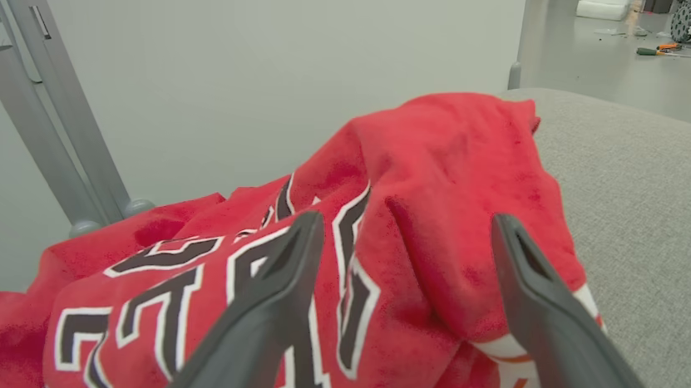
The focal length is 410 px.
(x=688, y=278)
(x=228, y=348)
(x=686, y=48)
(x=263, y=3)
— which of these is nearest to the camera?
(x=228, y=348)

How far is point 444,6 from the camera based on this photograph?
2.671ft

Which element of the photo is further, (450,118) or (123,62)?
(123,62)

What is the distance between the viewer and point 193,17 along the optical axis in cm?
56.3

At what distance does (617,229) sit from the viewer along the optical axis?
0.947ft

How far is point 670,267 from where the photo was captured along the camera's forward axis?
0.829 feet

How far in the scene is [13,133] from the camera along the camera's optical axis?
1.653ft

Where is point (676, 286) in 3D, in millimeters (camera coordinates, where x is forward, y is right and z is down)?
(239, 218, 61)

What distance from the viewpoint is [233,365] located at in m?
0.069

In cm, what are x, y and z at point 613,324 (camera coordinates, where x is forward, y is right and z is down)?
(21.9, 15.7, 7.7)

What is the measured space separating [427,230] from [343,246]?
32 mm

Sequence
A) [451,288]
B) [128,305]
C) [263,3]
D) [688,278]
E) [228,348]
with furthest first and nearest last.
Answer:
1. [263,3]
2. [688,278]
3. [128,305]
4. [451,288]
5. [228,348]

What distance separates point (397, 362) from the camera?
108 millimetres

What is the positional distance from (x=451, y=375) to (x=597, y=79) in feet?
7.644

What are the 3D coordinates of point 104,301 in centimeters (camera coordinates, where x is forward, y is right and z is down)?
(15.0, -8.4, 3.8)

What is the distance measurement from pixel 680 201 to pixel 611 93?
6.111 ft

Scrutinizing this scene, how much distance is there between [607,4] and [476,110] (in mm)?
3477

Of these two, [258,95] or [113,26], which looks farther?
[258,95]

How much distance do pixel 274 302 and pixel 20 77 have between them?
0.556 metres

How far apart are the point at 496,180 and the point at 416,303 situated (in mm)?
56

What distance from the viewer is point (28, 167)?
0.526 metres

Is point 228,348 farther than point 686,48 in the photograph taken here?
No

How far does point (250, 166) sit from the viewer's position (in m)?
0.701
